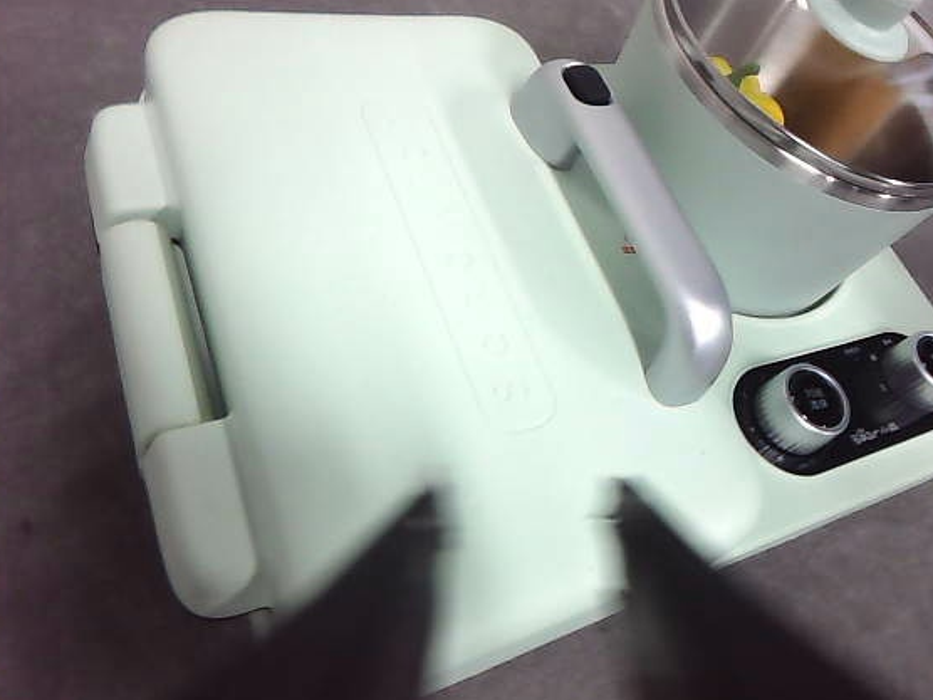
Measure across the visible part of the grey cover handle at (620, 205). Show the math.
Real span ≈ 13.6 cm
Edges: (548, 62), (710, 383)
Span in pixels = √((710 - 548)² + (383 - 62)²) = 360 px
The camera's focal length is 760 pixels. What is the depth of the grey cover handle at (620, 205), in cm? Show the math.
Depth = focal length · real span / span in pixels = 760 · 13.6 / 360 = 28.7 cm
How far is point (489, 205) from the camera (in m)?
0.289
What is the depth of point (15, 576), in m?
0.254
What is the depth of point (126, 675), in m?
0.251
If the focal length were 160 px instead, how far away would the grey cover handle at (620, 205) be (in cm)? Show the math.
Depth = focal length · real span / span in pixels = 160 · 13.6 / 360 = 6.0 cm
